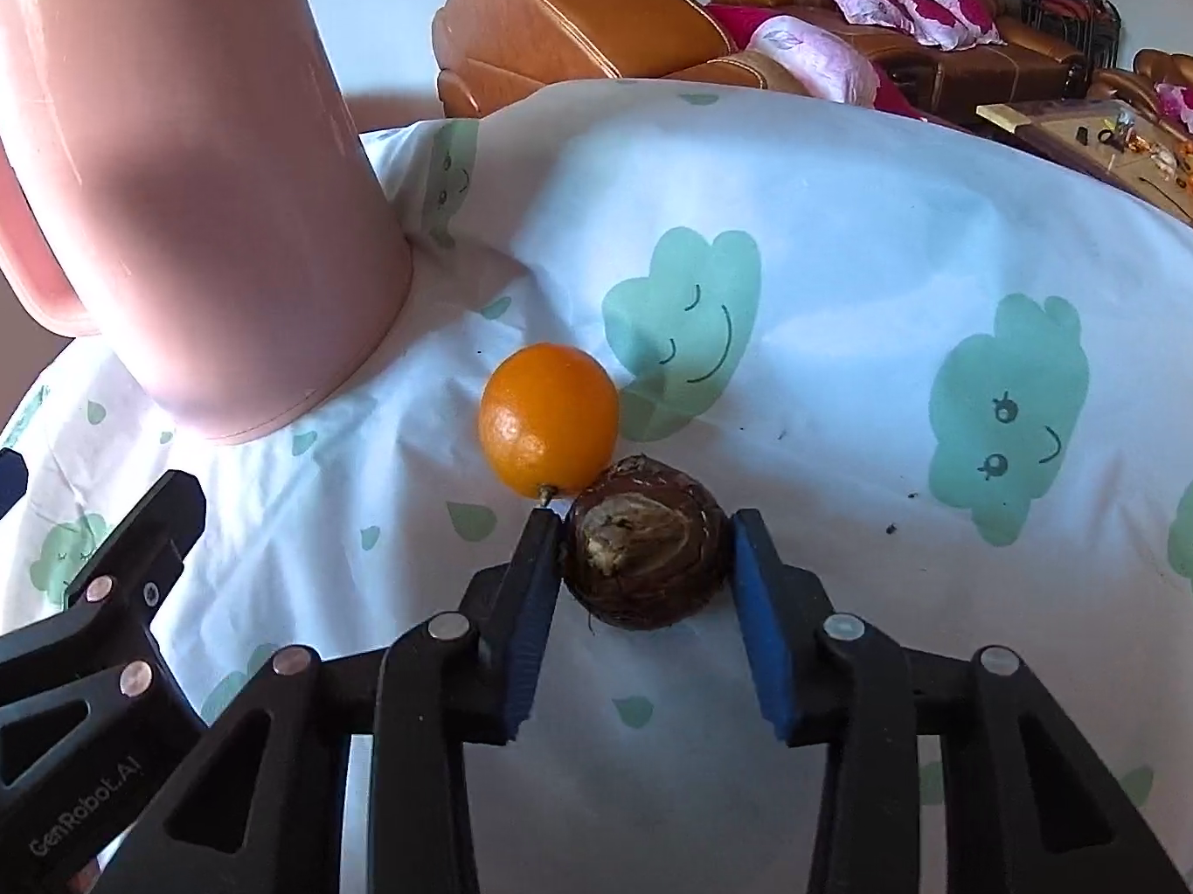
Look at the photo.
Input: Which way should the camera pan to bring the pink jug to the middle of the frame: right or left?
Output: Left
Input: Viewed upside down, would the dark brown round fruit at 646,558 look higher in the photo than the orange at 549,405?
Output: Yes
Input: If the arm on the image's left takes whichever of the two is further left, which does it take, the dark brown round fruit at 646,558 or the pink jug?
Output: The pink jug
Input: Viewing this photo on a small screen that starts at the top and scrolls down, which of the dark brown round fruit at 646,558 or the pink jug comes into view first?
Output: The pink jug
